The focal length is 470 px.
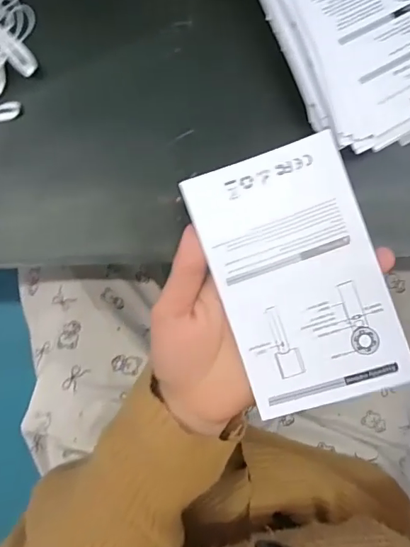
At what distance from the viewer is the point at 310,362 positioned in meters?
0.25

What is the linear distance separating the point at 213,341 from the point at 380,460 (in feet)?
0.97

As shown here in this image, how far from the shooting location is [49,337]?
48.5 cm

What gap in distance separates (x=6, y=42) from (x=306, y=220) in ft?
0.78

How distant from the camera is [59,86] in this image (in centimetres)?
33.9

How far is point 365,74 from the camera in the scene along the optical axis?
0.29m

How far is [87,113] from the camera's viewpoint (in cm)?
35.6

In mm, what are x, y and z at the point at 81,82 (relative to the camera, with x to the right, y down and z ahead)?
(-89, -141, 346)

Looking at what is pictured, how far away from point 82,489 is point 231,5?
1.248 ft

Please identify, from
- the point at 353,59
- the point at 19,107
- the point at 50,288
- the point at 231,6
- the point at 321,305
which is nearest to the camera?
the point at 321,305

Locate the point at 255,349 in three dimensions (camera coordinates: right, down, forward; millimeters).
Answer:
(30, 42, 266)

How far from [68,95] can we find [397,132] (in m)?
0.23

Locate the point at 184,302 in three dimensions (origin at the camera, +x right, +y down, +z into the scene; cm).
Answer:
(-1.0, 1.6, 27.0)

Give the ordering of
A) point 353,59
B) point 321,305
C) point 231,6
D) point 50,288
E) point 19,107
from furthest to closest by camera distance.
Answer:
1. point 50,288
2. point 231,6
3. point 19,107
4. point 353,59
5. point 321,305

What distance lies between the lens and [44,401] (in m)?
0.47

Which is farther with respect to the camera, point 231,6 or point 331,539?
point 231,6

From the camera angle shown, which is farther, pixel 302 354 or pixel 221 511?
pixel 221 511

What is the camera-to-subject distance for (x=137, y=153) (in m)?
0.39

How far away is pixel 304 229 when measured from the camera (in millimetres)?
254

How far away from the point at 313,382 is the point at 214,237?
0.10 metres

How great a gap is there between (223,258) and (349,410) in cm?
29.5

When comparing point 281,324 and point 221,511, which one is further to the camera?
point 221,511

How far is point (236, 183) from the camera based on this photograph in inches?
10.29
